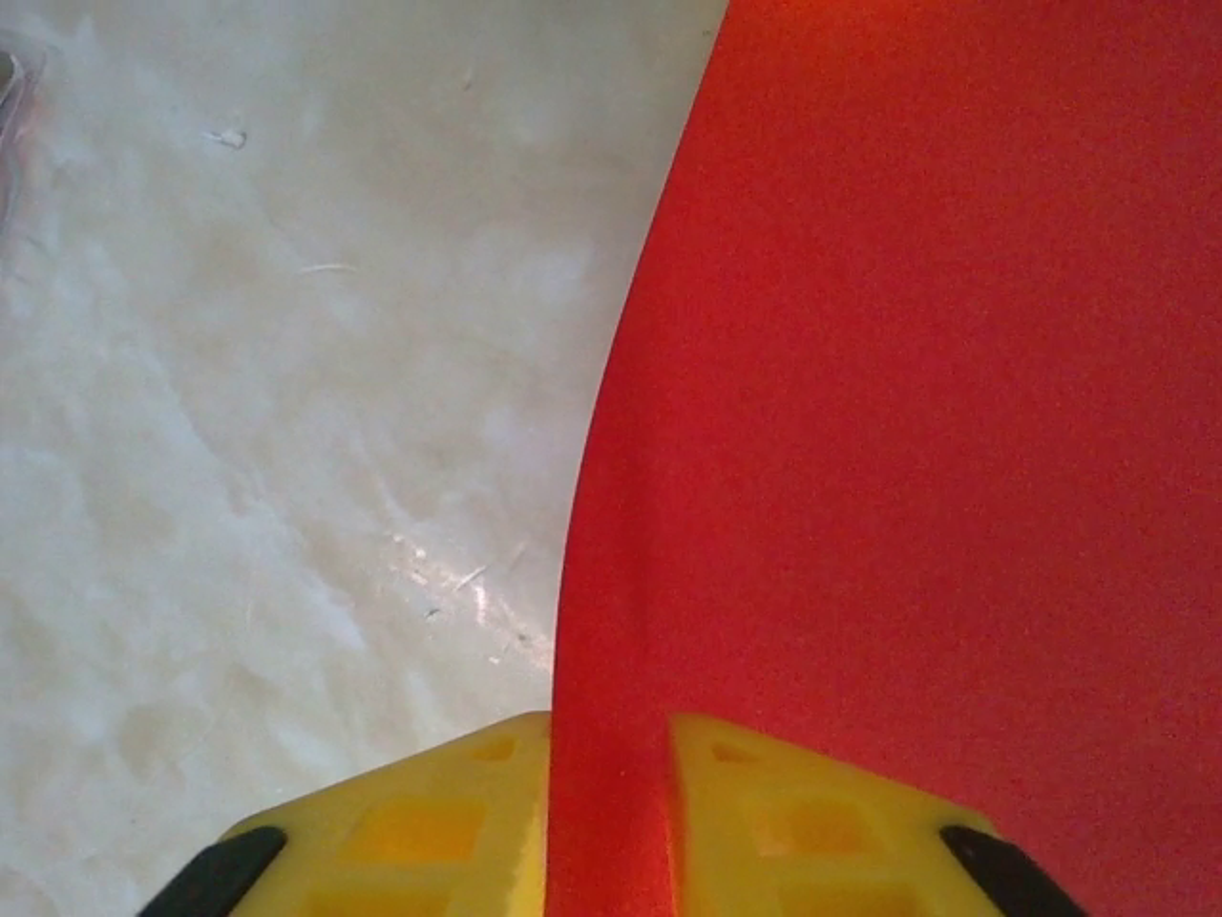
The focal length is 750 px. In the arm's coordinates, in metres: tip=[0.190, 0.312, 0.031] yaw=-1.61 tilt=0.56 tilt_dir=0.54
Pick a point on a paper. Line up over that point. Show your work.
Paper: at (917, 383)
Going straight down, the gripper lands at: (658, 703)
Offset right in the picture: about 0.036 m
Offset up in the picture: about 0.046 m
Picture right, in the arm's axes = (cos(yaw), sin(yaw)) = (cos(-1.61), sin(-1.61)) = (-0.039, -0.999)
Picture up, in the arm's axes = (-sin(yaw), cos(yaw)) = (0.999, -0.039)
Move = offset right * picture right + offset up * picture up = 0.036 * (-0.039, -0.999) + 0.046 * (0.999, -0.039) = (0.045, -0.038) m
Target = tip + move = (0.190, 0.312) + (0.045, -0.038) = (0.235, 0.274) m
Length of the move = sqrt(0.045^2 + (-0.038)^2) = 0.059 m
Lined up to begin with (within 0.02 m)? 0.059 >= 0.02, so no
